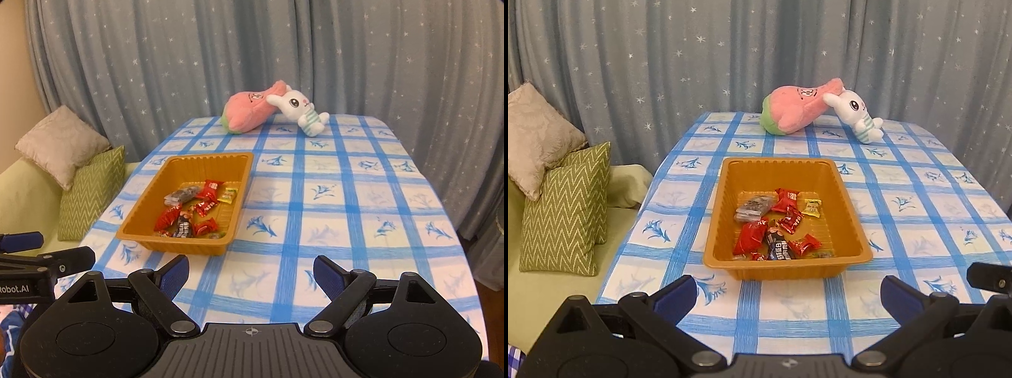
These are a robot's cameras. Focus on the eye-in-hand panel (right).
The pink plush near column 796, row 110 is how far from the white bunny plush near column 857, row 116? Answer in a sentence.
Going straight from the white bunny plush near column 857, row 116 to the pink plush near column 796, row 110 covers 16.2 centimeters.
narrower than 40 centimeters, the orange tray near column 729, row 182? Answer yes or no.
Yes.
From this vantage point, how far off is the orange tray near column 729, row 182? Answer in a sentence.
Seen from the camera, the orange tray near column 729, row 182 lies at a depth of 49.9 centimeters.
